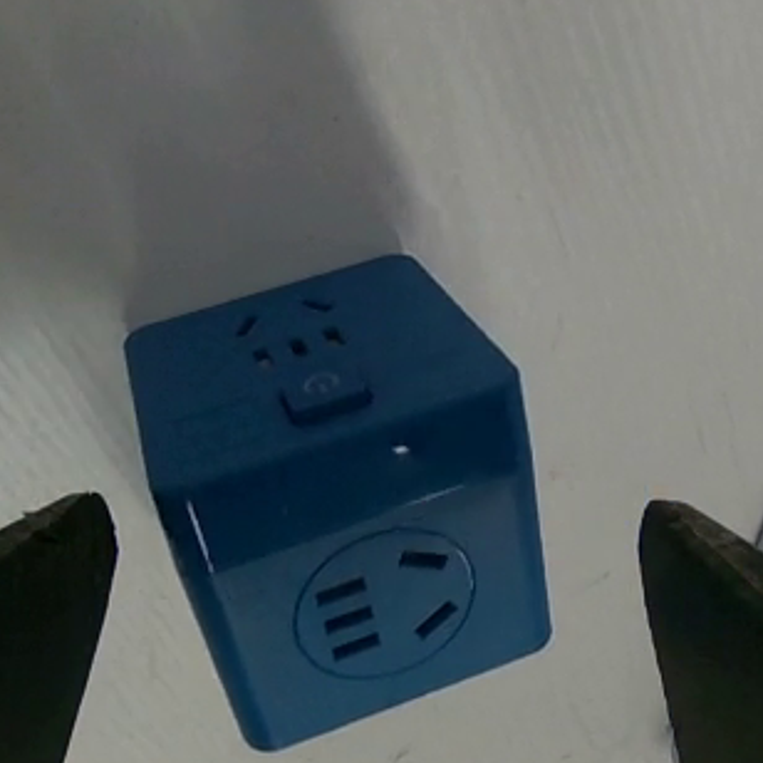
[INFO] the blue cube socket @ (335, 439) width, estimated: 5.8 centimetres
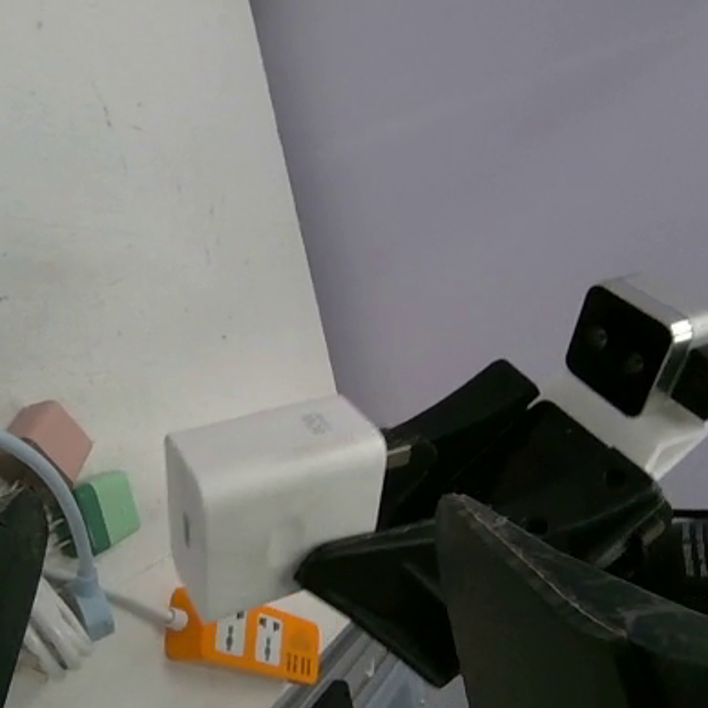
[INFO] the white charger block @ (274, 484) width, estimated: 6.1 centimetres
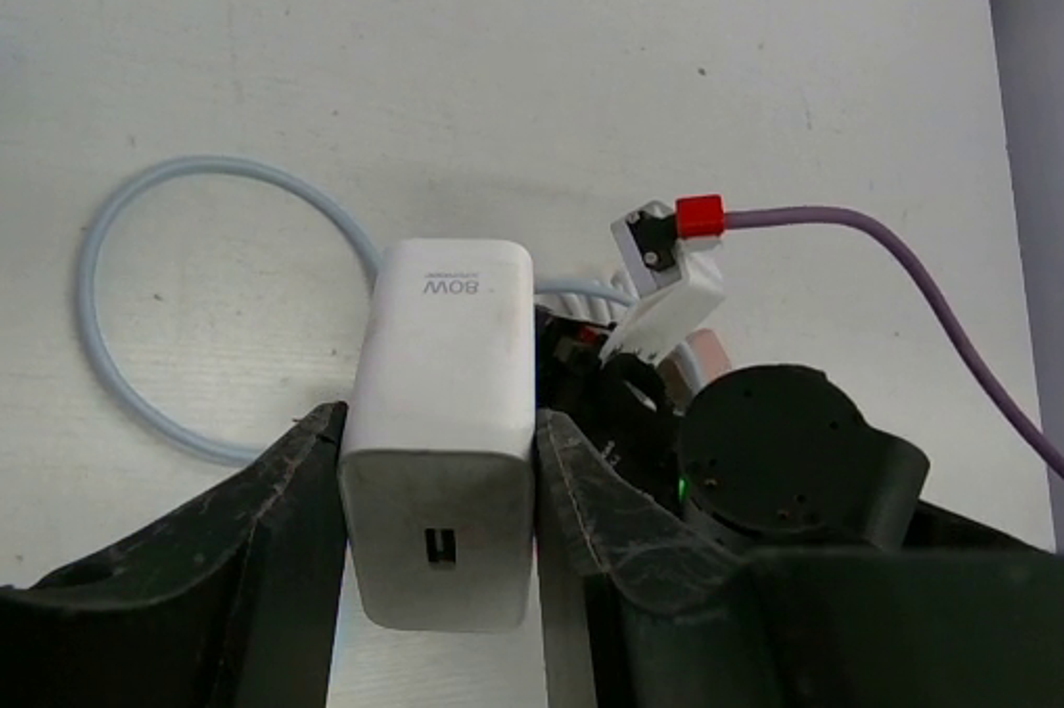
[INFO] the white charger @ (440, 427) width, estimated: 2.9 centimetres
